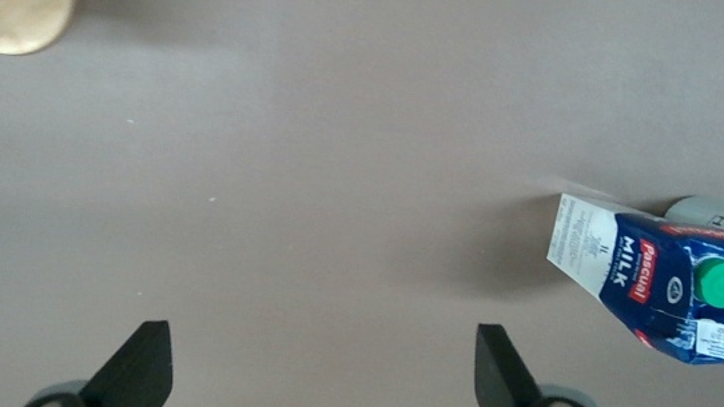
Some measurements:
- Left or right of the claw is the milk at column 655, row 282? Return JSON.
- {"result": "right"}
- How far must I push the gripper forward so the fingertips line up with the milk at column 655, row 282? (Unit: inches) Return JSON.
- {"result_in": 7.6}
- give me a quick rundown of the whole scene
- A mostly empty grey surface seen from above, with a blue and white Pascual milk carton at the right edge and a pale rounded object partly behind it. A tan, round-edged object is cut off at the top left corner. Two black gripper fingers show at the bottom.
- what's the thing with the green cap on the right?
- a milk carton
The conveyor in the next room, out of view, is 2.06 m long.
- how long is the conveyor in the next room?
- 2.06 m
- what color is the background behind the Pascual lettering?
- red
